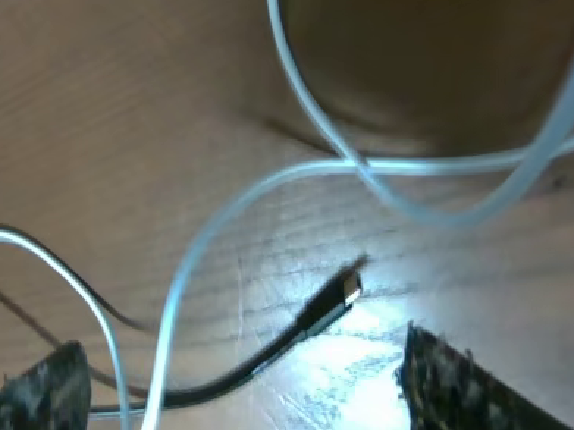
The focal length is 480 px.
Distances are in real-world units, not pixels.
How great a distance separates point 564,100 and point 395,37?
0.046m

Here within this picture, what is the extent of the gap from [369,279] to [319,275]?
0.63 inches

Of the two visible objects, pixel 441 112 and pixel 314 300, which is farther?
pixel 314 300

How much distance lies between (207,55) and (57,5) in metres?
0.060

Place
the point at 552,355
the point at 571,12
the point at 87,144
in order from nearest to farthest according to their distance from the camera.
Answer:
the point at 571,12, the point at 552,355, the point at 87,144

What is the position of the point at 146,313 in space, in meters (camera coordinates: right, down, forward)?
(-0.055, 0.038, 0.180)

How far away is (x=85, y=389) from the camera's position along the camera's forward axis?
91 mm

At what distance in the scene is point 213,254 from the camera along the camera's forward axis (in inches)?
6.56

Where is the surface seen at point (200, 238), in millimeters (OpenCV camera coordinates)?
(-31, 8, 167)

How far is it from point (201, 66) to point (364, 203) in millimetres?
67

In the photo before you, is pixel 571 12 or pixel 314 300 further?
pixel 314 300

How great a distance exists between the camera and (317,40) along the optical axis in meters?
0.141

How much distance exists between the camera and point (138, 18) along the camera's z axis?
152 mm

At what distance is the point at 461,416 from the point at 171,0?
13.8 cm

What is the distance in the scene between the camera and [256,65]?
14.7 cm

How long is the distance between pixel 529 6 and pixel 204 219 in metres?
0.111

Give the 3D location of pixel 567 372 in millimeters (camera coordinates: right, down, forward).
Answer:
(81, 46, 148)

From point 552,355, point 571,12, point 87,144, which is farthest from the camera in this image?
point 87,144

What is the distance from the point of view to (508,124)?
13.5cm

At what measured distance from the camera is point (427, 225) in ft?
0.482

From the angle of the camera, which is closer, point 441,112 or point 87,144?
point 441,112

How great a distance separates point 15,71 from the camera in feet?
0.552

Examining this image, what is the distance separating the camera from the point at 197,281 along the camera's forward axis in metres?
0.171
